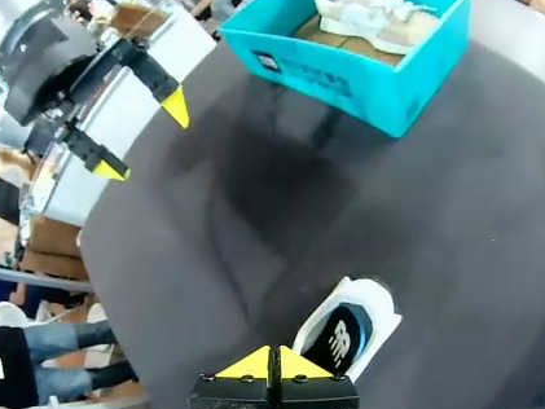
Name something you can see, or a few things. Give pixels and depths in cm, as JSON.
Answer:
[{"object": "shoe", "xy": [347, 331], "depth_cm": 24.4}]

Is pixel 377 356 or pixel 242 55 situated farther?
pixel 242 55

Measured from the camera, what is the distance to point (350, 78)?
0.33m

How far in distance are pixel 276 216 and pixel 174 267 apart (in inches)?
8.57

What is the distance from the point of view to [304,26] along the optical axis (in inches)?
21.67

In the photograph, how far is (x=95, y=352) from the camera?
1444 mm

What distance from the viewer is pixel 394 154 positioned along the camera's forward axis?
37.2 centimetres

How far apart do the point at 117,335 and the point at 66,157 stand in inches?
33.99

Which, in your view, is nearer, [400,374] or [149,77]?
[149,77]

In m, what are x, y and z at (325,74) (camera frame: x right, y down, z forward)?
(0.076, -0.195, 0.366)

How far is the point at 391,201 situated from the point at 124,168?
1.105ft

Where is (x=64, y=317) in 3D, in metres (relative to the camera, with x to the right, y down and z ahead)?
(-1.775, 0.862, 1.649)

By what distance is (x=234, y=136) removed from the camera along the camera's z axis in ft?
1.69

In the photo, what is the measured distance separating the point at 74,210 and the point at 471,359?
1.46 m

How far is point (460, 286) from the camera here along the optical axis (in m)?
0.28

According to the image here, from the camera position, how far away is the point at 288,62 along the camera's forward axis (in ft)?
1.34

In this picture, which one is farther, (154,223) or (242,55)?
(154,223)

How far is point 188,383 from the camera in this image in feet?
1.25
